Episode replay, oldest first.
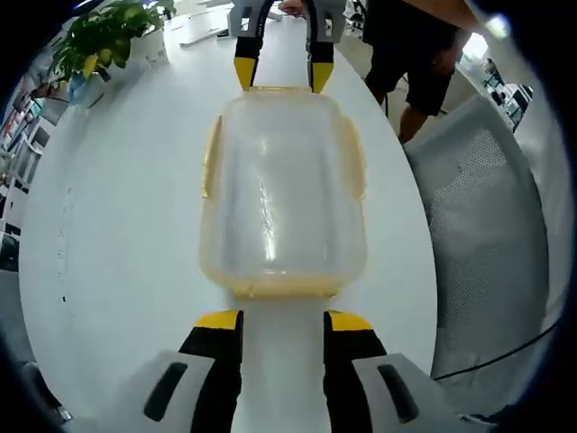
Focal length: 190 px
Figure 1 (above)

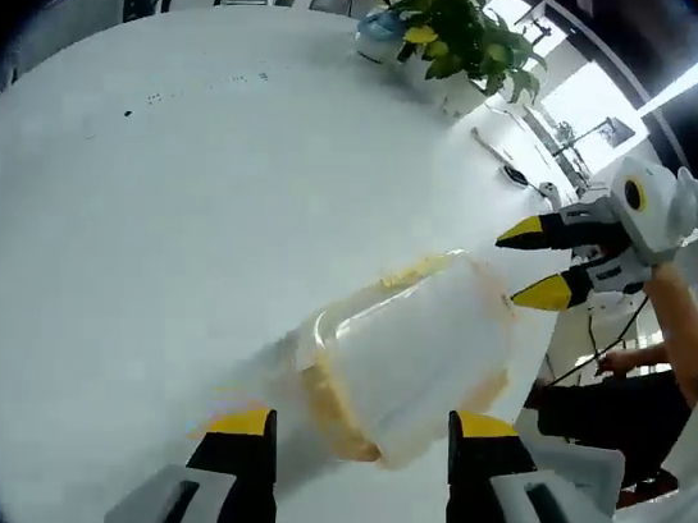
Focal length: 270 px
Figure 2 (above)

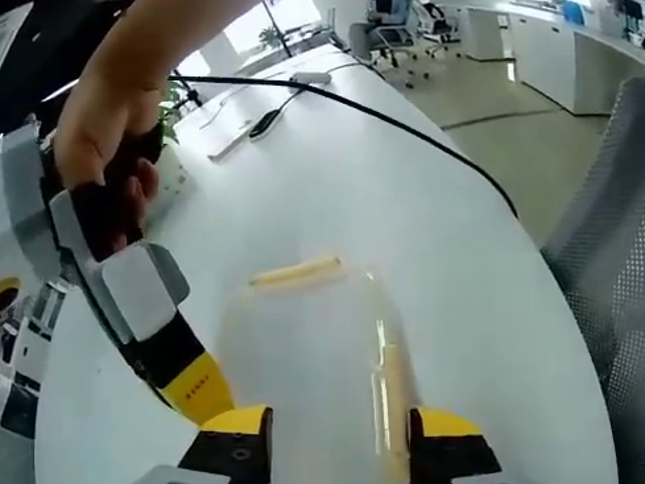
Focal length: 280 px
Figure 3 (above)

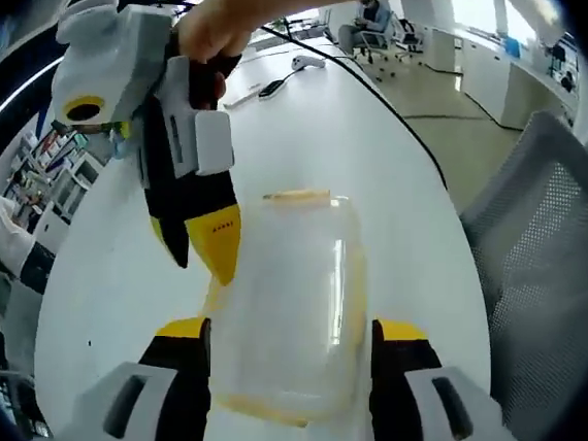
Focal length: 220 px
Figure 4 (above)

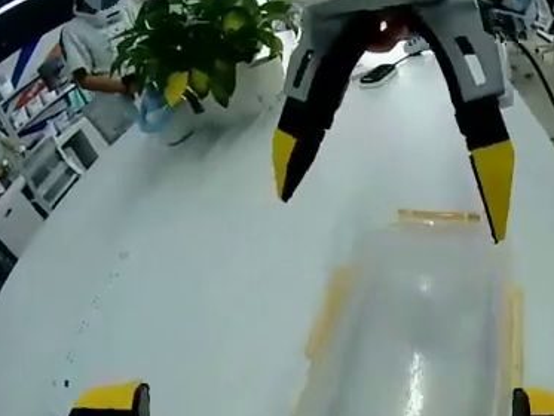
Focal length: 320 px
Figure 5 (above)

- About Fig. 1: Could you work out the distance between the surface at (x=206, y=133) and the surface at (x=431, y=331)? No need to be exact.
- 0.40 m
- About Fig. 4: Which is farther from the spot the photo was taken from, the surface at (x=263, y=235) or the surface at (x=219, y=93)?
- The surface at (x=263, y=235)
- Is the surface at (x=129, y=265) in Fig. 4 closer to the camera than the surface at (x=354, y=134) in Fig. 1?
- No
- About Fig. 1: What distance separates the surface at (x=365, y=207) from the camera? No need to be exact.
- 0.20 m
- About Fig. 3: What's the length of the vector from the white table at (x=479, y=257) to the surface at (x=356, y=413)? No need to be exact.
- 0.16 m
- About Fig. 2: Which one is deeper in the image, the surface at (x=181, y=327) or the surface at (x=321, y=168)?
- The surface at (x=321, y=168)
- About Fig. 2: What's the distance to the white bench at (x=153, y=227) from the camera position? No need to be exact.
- 0.18 m
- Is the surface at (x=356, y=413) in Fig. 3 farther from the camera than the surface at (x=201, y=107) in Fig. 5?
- No
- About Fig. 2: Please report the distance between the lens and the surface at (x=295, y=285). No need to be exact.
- 0.22 m
